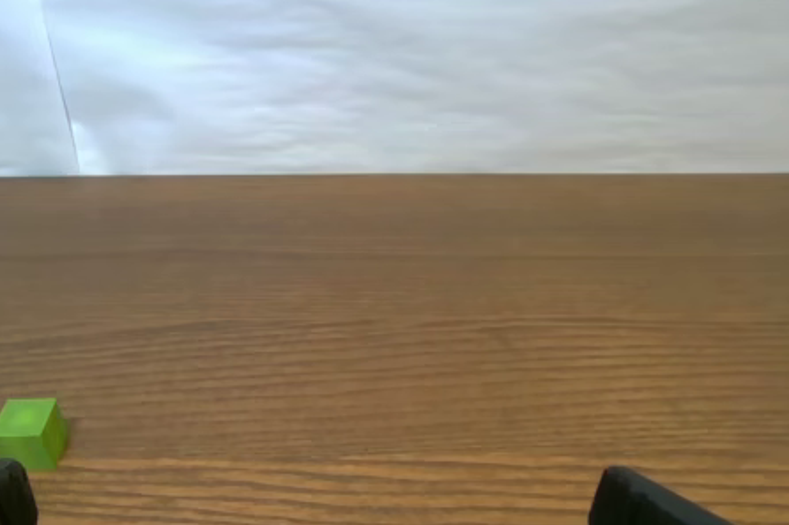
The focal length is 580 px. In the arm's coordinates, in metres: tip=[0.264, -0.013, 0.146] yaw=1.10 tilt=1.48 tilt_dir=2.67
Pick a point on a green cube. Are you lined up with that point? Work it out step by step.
Green cube: at (29, 433)
Spot straight below the gripper: below the image
Gap right in the image ≈ -0.142 m
Gap up in the image ≈ 0.139 m
Image right, in the arm's axes = (cos(yaw), sin(yaw)) = (cos(1.10), sin(1.10)) = (0.454, 0.891)
Image up, in the arm's axes = (-sin(yaw), cos(yaw)) = (-0.891, 0.454)
Move = gap right × image right + gap up × image up = -0.142 × (0.454, 0.891) + 0.139 × (-0.891, 0.454) = (-0.188, -0.063) m
Target = tip + move = (0.264, -0.013) + (-0.188, -0.063) = (0.076, -0.076) m
Distance to move = √((-0.188)² + (-0.063)²) = 0.198 m
Lined up (within 0.02 m)? 0.198 ≥ 0.02, so no
